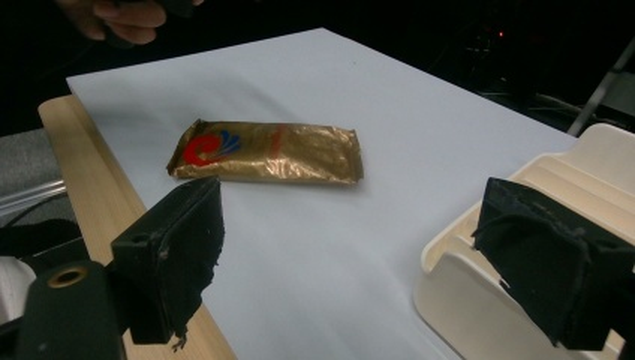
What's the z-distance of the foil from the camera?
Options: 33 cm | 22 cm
33 cm

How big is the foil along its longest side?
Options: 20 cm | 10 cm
20 cm

